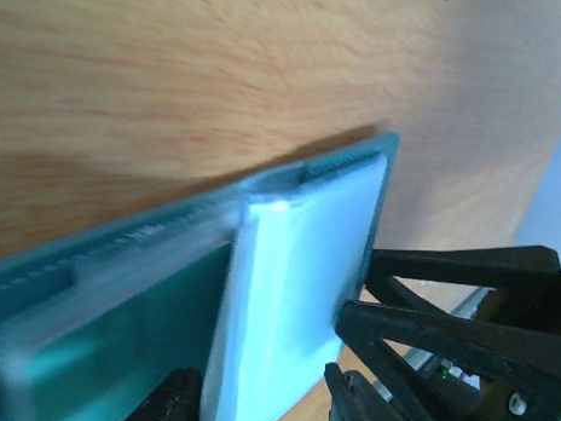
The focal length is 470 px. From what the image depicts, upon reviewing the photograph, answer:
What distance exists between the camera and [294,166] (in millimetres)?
137

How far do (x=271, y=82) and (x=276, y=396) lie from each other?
11.0 centimetres

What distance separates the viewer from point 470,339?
0.502 ft

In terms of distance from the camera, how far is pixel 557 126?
0.549m

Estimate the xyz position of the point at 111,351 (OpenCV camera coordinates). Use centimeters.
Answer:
(-3.4, 2.8, 9.2)

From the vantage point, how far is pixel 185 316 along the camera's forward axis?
11.1 cm

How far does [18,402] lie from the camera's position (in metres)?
0.079

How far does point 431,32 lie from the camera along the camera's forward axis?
18.1cm

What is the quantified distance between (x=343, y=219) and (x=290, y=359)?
5.3cm

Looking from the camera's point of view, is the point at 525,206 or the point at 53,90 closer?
the point at 53,90

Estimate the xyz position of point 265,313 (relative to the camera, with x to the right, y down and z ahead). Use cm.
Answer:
(-0.5, 3.1, 14.0)

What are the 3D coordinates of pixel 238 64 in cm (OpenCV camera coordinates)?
(-0.9, -3.3, 10.7)

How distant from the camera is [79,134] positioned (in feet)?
0.269

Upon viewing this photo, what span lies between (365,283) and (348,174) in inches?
3.14

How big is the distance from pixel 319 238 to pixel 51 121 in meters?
0.088

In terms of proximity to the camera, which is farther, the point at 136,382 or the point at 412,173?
the point at 412,173

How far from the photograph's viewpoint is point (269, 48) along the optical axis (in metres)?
0.113

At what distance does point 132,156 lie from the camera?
3.66 inches

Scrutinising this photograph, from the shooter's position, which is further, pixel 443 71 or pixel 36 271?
pixel 443 71

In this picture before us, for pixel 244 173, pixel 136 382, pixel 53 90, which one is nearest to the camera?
pixel 53 90

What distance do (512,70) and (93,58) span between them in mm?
283

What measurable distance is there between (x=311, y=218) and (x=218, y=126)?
0.042 m

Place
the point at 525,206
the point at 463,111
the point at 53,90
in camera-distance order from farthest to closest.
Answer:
the point at 525,206, the point at 463,111, the point at 53,90
